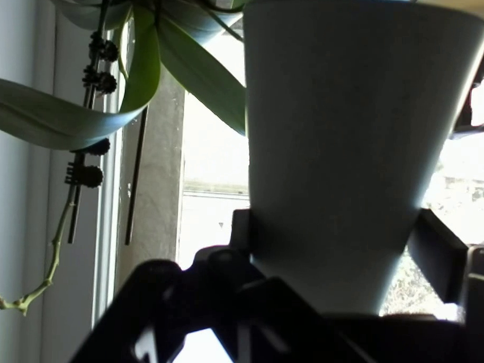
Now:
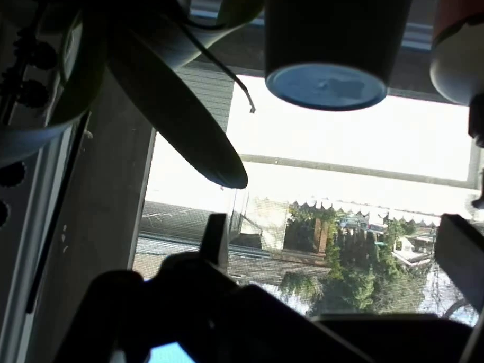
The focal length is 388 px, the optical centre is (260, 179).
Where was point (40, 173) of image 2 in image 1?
hidden
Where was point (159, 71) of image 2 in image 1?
[196, 52]
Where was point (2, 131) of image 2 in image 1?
[108, 117]
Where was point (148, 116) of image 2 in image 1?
[188, 88]
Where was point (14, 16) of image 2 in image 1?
[78, 19]
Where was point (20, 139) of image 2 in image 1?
[117, 121]
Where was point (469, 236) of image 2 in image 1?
on the gripper
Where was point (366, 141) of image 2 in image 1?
hidden
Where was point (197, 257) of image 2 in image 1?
on the gripper
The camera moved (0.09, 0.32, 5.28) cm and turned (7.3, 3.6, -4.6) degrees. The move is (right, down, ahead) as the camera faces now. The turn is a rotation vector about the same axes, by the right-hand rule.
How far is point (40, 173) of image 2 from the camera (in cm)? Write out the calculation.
In image 1: hidden, so can't triangulate
Depth by eye ~ 26.0 cm
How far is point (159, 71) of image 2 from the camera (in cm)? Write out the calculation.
In image 1: (196, 52)
Lens distortion: small
Corrected for the turn = (196, 52) rotated by (-7.3, -3.6, 4.6) degrees = (182, 98)
Shift in y = 98 - 71 = 27 px
Pixels from centre = 98 - 179 = -81 px
Depth = (focal length * move down - pixels from centre * move ahead) / shift = (388 * 0.32 - (-81) * 5.28) / 27 = (124.16 - (-427.68)) / 27 = 551.84 / 27 = 20.4 cm
